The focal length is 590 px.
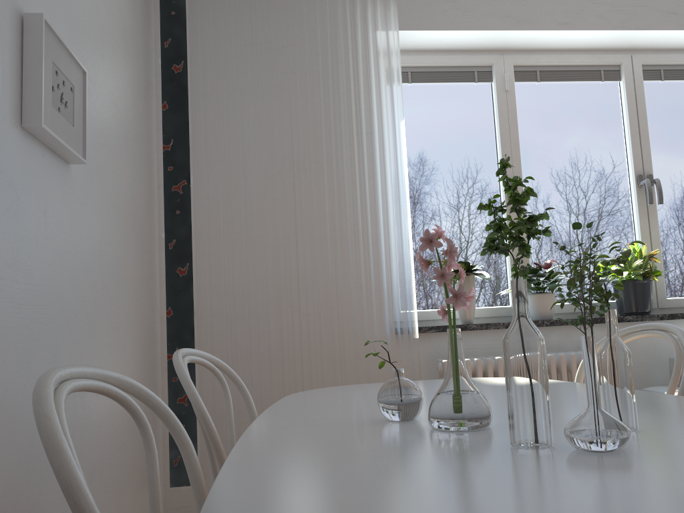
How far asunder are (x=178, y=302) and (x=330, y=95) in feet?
4.05

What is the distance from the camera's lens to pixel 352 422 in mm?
1114

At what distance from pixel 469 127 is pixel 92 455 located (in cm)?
249

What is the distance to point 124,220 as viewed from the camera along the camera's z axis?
2204 mm

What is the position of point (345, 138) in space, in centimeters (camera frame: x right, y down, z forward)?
(1, -62, 286)

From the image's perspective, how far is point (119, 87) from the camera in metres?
2.22

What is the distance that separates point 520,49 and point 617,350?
111 inches

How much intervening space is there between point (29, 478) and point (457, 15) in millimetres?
2811

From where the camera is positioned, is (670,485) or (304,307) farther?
(304,307)

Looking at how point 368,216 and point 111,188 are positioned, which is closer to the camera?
point 111,188

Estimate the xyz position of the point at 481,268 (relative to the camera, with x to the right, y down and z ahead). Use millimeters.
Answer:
(753, 11, 3204)

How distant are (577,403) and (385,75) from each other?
2108 mm

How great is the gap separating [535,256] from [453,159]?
2.29 ft

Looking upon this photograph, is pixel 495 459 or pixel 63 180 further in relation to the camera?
pixel 63 180

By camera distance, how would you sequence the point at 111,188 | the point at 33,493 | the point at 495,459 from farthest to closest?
the point at 111,188
the point at 33,493
the point at 495,459

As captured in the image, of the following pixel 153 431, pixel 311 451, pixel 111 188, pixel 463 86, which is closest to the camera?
pixel 311 451

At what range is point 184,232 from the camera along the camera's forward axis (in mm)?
2834

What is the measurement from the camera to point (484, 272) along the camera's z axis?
2.90 m

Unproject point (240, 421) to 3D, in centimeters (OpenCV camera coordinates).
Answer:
(-46, 70, 267)

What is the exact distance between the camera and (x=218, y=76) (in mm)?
2823

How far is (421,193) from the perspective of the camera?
3217mm

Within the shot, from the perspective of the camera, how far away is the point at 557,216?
10.8ft

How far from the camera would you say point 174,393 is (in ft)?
9.03
